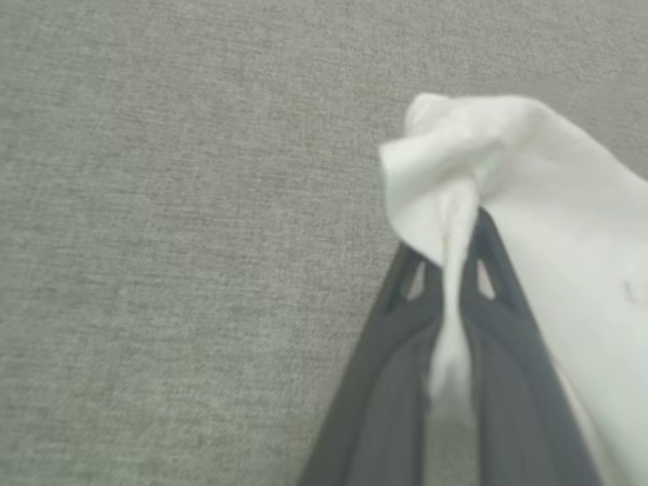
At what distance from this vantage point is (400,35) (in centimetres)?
25.5

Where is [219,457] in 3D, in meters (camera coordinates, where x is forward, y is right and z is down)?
(0.158, -0.024, 0.052)

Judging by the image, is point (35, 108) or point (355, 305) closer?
point (355, 305)

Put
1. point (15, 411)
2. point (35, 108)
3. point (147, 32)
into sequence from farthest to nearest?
point (147, 32)
point (35, 108)
point (15, 411)

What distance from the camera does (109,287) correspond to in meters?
0.179

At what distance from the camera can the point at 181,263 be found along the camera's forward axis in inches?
7.24

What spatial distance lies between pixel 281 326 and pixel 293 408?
0.077ft

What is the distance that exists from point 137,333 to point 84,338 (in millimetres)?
12

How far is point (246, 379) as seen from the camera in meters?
0.167

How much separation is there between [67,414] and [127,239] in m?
0.050

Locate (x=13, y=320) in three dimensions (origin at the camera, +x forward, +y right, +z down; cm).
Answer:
(17.3, -7.8, 1.9)

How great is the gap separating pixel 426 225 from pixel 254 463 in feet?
0.309

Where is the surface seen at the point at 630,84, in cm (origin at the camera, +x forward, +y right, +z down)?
(25.4, 14.8, -7.8)

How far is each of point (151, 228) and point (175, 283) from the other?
0.066ft

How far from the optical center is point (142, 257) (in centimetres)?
18.4

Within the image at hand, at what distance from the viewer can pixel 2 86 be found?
0.217 meters

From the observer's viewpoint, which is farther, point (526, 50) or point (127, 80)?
point (526, 50)

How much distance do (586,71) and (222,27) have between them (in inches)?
6.53

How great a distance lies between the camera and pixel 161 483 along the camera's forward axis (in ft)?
0.506

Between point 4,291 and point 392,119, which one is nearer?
point 4,291

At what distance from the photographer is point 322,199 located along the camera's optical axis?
0.657 feet

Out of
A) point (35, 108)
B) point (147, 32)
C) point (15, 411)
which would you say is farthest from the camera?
point (147, 32)

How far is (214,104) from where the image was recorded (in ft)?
0.722
